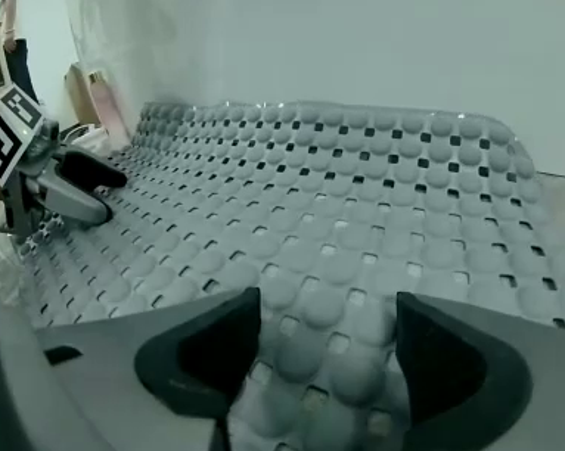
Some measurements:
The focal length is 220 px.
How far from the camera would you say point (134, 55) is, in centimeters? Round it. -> Around 33 centimeters.
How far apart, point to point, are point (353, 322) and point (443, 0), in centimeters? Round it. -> Roughly 25 centimeters in a straight line.
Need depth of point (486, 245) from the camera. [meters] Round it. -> Approximately 0.10 meters.
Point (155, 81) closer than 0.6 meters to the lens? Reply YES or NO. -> YES
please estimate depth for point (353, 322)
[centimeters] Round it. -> Point (353, 322) sits about 11 centimeters away.
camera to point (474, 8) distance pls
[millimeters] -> Point (474, 8) sits about 82 millimeters away.
